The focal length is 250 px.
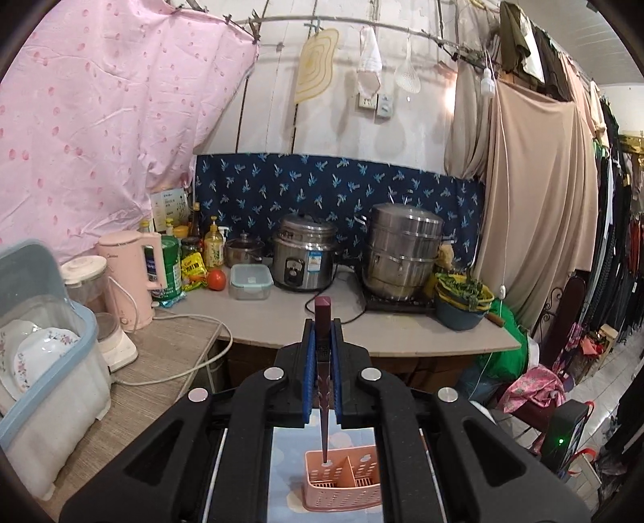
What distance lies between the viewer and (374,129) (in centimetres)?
110.7

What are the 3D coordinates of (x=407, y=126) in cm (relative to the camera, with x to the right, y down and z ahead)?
(44.2, -69.8, 110.2)

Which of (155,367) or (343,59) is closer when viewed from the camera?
(155,367)

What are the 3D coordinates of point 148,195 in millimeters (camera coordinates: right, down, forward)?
(-708, -264, 798)

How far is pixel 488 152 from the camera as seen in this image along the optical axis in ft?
3.098

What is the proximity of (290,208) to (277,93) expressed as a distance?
2.013 ft

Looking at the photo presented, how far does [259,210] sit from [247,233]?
0.449 ft

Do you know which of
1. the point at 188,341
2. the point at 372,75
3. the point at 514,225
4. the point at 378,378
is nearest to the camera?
the point at 378,378

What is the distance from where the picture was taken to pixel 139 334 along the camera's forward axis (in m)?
0.501

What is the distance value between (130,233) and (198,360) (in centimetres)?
37.5

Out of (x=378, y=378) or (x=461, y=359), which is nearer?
(x=378, y=378)

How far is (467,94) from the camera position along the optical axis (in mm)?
911

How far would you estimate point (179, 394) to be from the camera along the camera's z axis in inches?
14.88

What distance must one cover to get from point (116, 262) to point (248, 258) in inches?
24.54

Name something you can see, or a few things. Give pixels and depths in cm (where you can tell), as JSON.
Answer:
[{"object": "dark red chopstick", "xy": [323, 386], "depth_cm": 11.9}, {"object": "pink utensil basket", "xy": [342, 487]}]

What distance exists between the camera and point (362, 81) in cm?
82.8

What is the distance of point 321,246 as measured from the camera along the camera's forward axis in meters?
0.904

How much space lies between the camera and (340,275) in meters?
1.151
